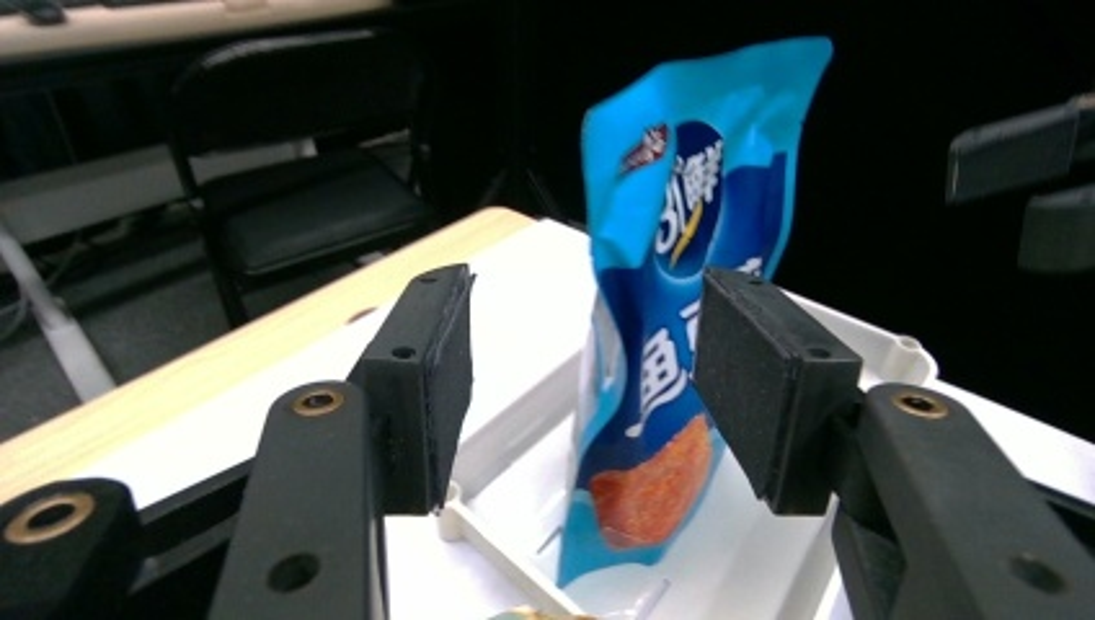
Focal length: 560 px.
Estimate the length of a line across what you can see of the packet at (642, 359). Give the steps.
Actual size ≈ 25.0 cm
Edge pixels: (593, 568), (715, 56)
Size in pixels = √((715 − 593)² + (568 − 56)²) = 526 px
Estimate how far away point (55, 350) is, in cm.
135.2
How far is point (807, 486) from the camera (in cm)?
8.4
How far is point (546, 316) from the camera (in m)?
0.499
